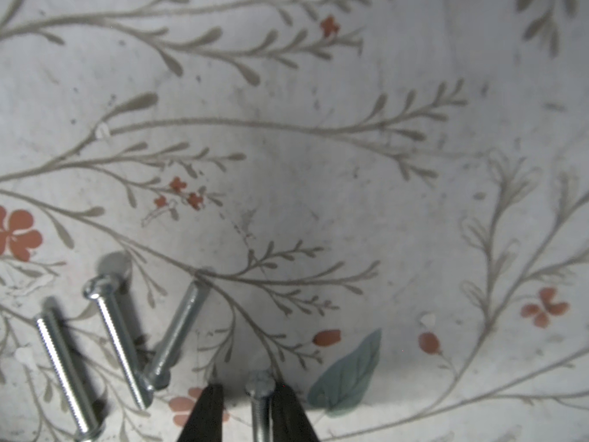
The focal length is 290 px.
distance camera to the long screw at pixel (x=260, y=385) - 9 cm
